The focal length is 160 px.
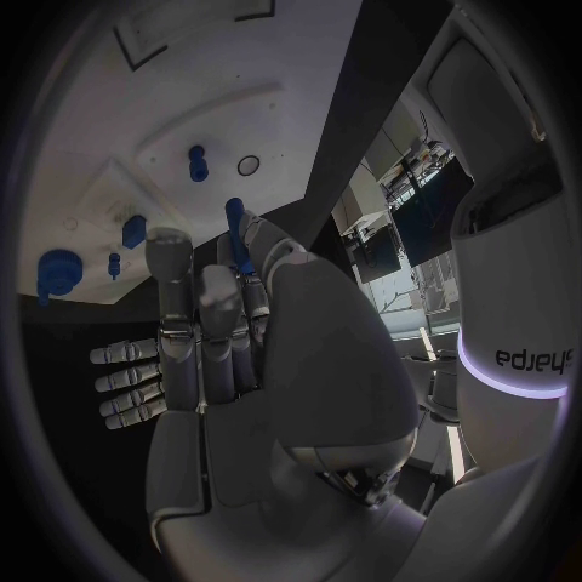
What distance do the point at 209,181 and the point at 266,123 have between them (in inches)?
2.61

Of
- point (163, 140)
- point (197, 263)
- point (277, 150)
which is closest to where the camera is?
point (163, 140)

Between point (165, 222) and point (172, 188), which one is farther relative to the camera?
point (165, 222)

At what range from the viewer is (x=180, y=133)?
7.6 centimetres

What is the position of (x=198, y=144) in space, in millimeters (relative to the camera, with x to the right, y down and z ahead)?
(-65, -86, 91)

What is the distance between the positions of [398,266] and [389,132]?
0.962m

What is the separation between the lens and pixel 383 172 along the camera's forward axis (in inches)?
32.80

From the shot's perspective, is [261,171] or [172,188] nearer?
[172,188]

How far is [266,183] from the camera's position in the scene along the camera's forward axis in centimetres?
17.5

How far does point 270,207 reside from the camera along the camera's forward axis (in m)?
0.234

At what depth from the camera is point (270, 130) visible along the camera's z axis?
11.2cm

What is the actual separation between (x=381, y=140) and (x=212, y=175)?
112.5 centimetres

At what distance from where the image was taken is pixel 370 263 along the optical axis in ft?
5.246

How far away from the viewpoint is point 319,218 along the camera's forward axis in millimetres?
383

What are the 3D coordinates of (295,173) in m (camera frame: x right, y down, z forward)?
(0.010, -0.119, 0.187)

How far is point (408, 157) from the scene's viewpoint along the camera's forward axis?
687mm

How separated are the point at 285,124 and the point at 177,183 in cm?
10.2

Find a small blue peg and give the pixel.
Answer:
(235, 238)
